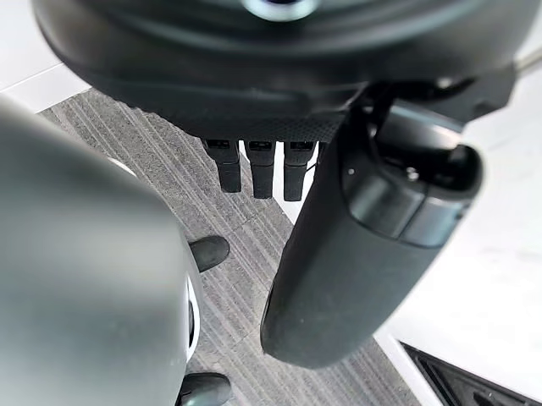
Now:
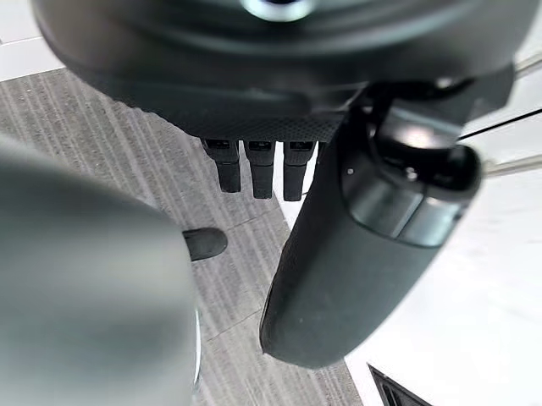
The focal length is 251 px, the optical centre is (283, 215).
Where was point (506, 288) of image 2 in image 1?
[511, 232]
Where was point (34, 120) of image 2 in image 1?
hidden
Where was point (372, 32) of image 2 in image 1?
on the gripper
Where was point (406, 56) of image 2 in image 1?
on the gripper
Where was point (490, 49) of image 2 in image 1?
on the gripper
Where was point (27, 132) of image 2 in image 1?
hidden
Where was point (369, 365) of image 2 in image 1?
[401, 342]
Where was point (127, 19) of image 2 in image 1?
on the gripper
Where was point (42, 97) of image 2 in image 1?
hidden
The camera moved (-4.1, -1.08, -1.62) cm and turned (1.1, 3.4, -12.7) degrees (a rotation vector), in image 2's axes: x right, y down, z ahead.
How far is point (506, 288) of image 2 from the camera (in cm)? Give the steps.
In image 1: (511, 232)
Lens distortion: small
Without the rotation = (511, 232) rotated by (-1.1, -3.4, 12.7) degrees = (477, 282)
Disparity in x = 477 - 506 = -29 px
Pixels from centre = 477 - 283 = 194 px
Depth = (focal length * move right - pixels from centre * move ahead) / disparity = (251 * (-4.1) - 194 * (-1.62)) / (-29) = (-1029.1 - (-314.28)) / (-29) = -714.82 / (-29) = 24.6 cm
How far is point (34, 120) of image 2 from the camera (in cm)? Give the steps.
In image 1: hidden, so can't triangulate
Depth by eye: about 47.6 cm
